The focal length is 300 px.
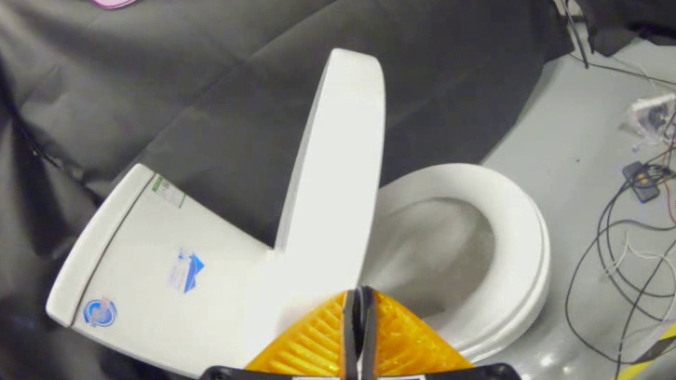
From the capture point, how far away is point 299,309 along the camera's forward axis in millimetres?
137

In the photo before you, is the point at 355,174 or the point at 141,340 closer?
the point at 355,174

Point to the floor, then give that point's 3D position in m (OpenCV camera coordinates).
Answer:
[571, 126], at (0.717, -0.220, 0.724)

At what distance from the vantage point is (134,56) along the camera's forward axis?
506 millimetres

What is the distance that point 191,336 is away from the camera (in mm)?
335

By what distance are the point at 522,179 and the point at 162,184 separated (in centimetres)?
86.6

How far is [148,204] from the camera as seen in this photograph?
0.416m

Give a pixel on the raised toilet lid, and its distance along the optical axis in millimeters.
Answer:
(337,173), 145 millimeters

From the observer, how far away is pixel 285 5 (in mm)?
518

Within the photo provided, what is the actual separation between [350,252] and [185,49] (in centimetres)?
63.5

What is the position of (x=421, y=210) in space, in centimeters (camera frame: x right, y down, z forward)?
(12.1, 3.4, 43.4)

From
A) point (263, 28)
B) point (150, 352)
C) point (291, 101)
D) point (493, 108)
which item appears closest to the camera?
point (150, 352)

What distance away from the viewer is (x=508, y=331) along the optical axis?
0.256m

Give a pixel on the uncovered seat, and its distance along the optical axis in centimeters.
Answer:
(520, 249), 28.0 centimeters

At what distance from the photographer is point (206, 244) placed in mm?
466

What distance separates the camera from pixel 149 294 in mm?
326

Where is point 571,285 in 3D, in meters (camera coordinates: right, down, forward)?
(0.515, 0.258, 0.507)

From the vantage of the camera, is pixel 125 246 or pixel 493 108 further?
pixel 493 108

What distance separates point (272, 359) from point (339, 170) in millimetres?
99

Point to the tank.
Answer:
[162,267]

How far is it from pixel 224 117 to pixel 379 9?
44.1cm
